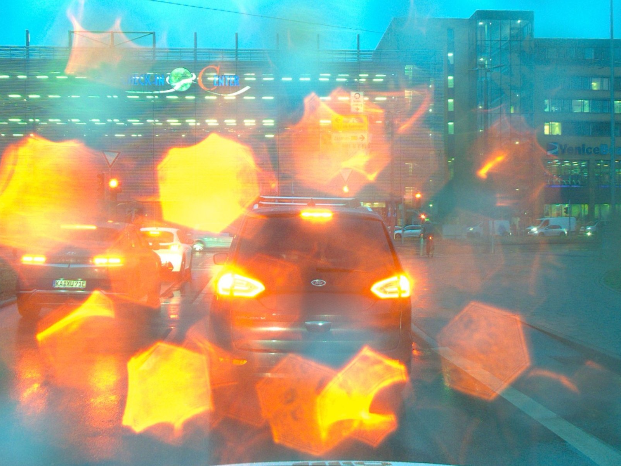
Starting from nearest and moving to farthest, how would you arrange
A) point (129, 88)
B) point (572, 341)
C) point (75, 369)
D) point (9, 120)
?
point (572, 341), point (75, 369), point (129, 88), point (9, 120)

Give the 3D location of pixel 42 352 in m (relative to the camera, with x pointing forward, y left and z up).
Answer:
(9.89, 4.23, -1.80)

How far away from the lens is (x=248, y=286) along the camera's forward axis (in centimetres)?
508

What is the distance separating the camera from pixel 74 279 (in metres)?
10.0

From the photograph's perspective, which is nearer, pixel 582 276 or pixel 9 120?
pixel 582 276

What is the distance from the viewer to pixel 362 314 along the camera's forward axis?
16.7 feet

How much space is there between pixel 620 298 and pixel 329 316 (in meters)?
8.65

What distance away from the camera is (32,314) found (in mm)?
9907

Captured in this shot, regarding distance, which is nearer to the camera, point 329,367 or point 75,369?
point 329,367

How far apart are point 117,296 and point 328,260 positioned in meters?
6.04

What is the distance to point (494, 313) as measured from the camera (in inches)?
430

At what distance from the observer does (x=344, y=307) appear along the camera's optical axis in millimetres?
5094

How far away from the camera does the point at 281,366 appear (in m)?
4.99

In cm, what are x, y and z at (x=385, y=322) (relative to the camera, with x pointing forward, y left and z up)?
(510, -61, -69)

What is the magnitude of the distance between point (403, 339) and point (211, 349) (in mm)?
1554

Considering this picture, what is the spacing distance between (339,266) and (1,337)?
22.5ft

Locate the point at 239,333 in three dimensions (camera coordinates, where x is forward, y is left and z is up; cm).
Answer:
(505, 57, -77)

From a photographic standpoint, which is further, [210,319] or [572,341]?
[572,341]

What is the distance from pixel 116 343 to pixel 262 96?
794 inches

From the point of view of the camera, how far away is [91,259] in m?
10.0

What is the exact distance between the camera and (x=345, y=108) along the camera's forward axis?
27.4 metres

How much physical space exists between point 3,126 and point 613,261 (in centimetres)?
7779

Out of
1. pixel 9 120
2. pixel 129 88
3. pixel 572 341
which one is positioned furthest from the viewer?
pixel 9 120
